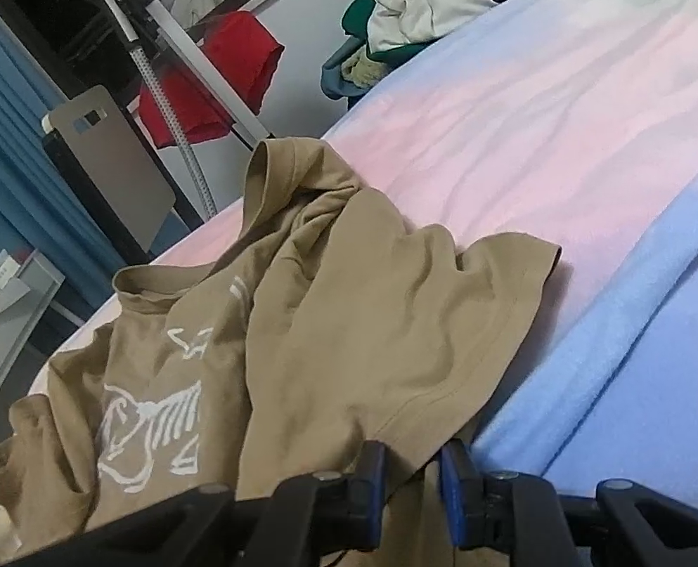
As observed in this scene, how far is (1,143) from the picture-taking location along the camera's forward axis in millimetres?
1478

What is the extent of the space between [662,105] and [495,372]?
0.199 meters

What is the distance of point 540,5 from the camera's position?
416 millimetres

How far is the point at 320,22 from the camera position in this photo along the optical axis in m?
1.434

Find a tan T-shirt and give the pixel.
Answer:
(287, 314)

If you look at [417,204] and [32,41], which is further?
[32,41]

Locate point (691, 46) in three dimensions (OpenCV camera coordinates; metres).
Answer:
(0.218, -0.164, 0.264)

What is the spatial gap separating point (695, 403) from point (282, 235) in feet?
0.866

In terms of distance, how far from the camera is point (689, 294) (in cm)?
15.8

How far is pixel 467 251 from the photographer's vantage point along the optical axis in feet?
0.649

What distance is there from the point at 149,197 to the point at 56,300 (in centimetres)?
87.5

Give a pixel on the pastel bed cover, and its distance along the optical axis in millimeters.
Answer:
(680,173), 200 millimeters

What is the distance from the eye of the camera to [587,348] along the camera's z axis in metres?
0.164

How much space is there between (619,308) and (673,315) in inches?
0.79

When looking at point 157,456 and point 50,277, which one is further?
point 50,277

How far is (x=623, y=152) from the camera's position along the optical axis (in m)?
0.235

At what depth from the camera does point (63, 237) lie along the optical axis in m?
1.666

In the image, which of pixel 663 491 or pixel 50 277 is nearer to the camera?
pixel 663 491

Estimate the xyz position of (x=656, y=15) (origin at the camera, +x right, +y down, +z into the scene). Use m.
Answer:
(0.226, -0.215, 0.312)
